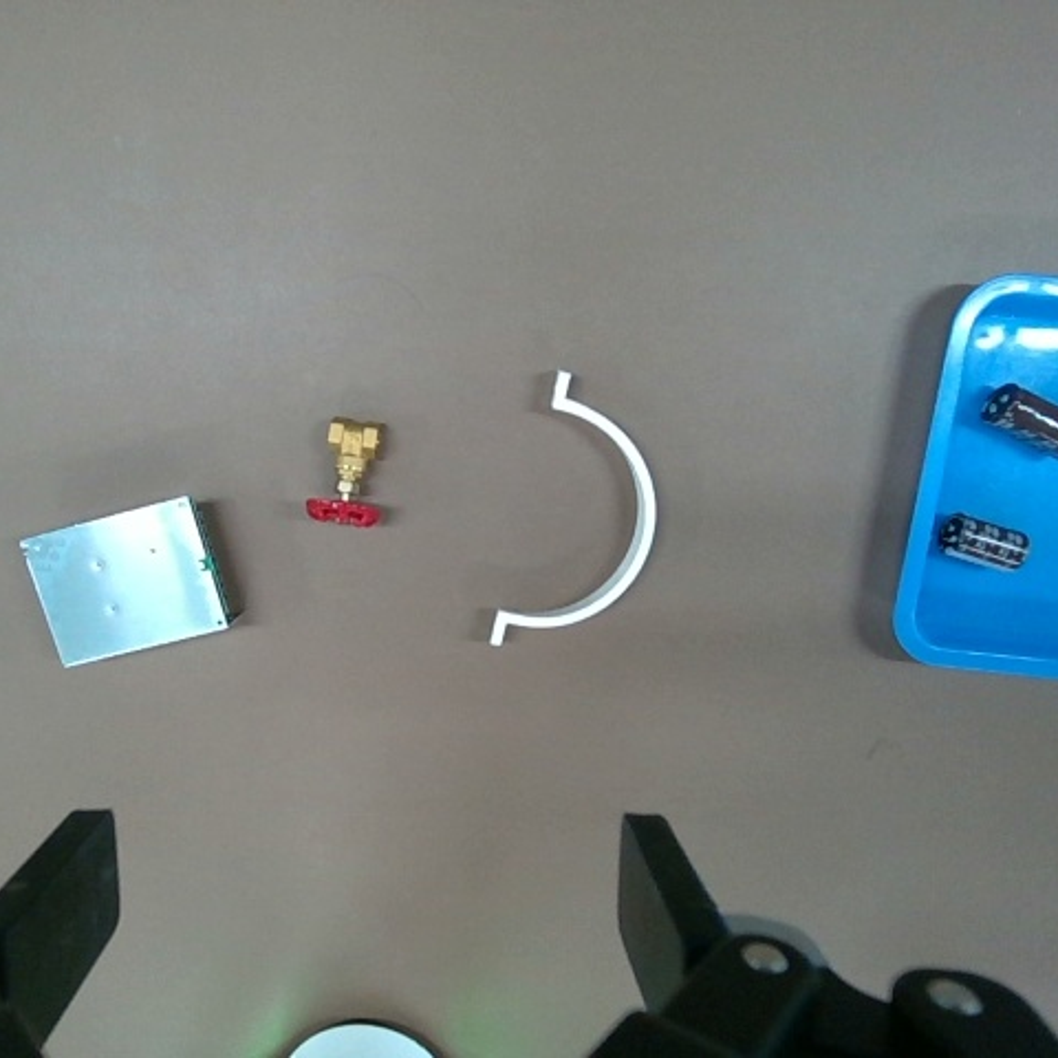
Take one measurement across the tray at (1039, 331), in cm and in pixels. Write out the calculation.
Real size ≈ 26.5 cm
Opposite edges: (1007, 276), (1007, 671)
Size in pixels = 671 − 276 = 395 px
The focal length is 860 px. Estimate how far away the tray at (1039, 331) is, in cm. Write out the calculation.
Depth = focal length × real size ÷ size in pixels = 860 × 26.5 ÷ 395 = 57.7 cm
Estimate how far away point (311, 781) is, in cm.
66.4
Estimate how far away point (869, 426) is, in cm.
59.3
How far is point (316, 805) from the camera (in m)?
0.67
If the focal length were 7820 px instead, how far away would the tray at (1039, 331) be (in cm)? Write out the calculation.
Depth = focal length × real size ÷ size in pixels = 7820 × 26.5 ÷ 395 = 524.6 cm
